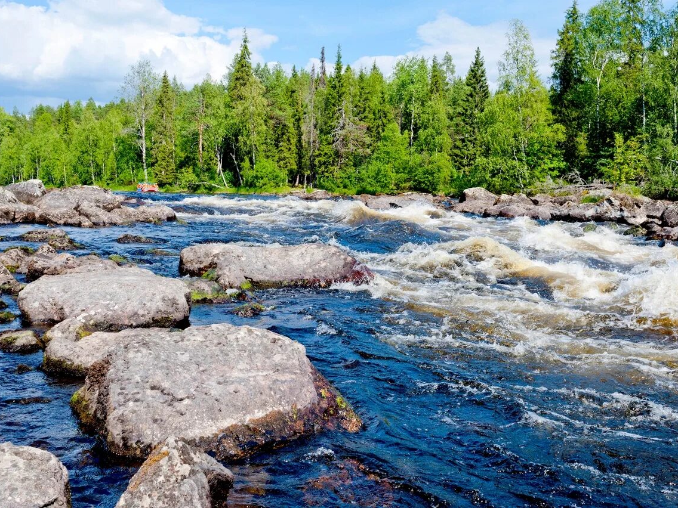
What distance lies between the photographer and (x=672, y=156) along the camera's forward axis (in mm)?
34090

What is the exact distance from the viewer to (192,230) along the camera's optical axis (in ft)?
82.6

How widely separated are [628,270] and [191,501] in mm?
16679

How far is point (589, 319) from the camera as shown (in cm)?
1127

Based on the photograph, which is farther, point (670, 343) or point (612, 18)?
point (612, 18)

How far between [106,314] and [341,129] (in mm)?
57463

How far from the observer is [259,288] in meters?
13.5

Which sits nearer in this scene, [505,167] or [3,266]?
[3,266]

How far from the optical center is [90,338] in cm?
799

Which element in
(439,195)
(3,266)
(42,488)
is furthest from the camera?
(439,195)

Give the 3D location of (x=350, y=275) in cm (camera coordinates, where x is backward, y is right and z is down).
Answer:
(-1421, 30, 60)

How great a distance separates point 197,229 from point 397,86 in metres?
53.8

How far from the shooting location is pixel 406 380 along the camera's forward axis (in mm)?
8057

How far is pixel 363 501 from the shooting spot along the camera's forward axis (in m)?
5.07

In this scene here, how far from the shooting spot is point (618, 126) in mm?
47233

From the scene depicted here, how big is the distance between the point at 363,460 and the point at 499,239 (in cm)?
1972

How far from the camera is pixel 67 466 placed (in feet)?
17.4

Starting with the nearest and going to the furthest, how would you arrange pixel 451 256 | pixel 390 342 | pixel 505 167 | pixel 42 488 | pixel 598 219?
pixel 42 488, pixel 390 342, pixel 451 256, pixel 598 219, pixel 505 167

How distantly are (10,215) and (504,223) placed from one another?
1050 inches

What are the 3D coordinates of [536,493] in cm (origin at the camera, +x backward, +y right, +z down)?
(-532, 203, 246)

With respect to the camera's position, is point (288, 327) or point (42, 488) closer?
point (42, 488)

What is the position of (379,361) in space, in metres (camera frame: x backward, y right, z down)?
(-8.83, 0.70, 1.84)

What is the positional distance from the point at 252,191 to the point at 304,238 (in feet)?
130
